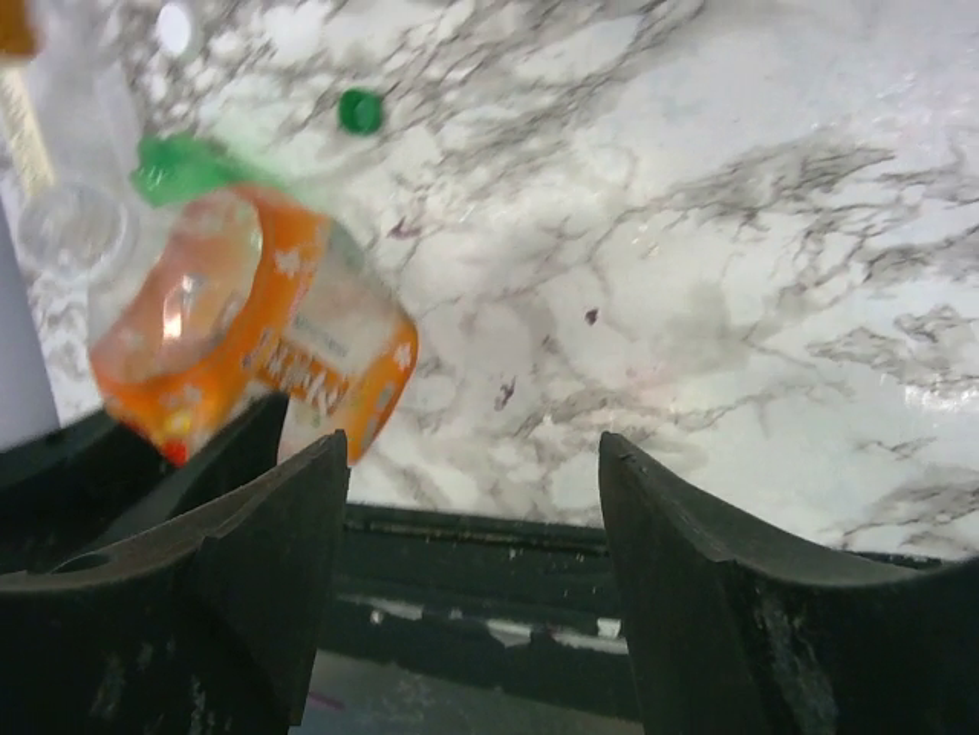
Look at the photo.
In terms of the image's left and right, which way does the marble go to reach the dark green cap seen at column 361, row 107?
left
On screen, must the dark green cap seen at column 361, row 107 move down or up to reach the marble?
down
